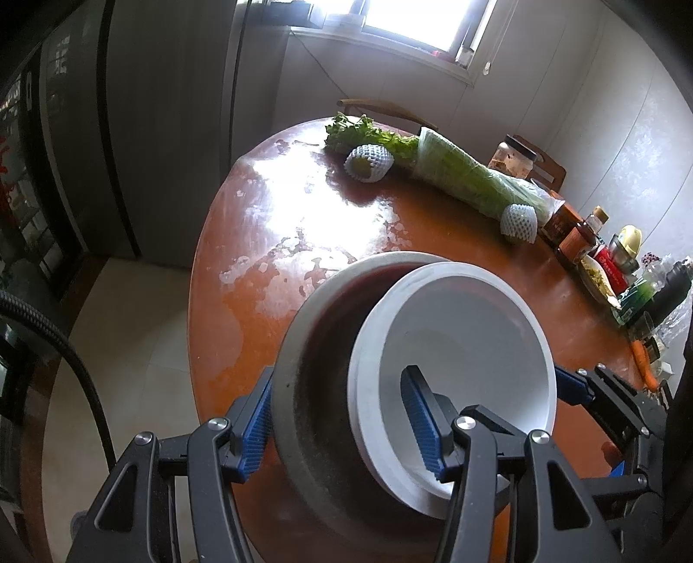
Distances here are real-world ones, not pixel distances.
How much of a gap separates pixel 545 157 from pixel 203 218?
5.384 feet

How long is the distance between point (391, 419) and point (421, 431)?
0.041 m

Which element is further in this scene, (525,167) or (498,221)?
(525,167)

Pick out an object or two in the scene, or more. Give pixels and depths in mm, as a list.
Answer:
- table [433, 225]: 317 mm
- grey bowl [312, 347]: 108 mm
- white bowl [468, 329]: 135 mm

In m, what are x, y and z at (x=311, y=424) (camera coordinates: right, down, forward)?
(-0.014, 0.052, 0.104)

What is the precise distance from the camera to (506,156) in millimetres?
459

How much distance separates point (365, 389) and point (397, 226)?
0.810 ft

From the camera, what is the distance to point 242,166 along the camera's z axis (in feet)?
0.956

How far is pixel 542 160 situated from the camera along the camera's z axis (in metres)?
0.955

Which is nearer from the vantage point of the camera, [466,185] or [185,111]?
[466,185]

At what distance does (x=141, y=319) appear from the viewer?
87.2 centimetres

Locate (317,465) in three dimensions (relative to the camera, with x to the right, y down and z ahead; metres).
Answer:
(-0.011, 0.065, 0.092)

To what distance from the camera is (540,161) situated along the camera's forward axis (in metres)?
0.961

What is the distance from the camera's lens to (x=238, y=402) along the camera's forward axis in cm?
9.1

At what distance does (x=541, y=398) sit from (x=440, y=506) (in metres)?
0.078

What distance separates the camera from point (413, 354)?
0.460 ft

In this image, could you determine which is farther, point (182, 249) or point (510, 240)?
point (182, 249)

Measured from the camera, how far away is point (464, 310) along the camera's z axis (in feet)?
0.422
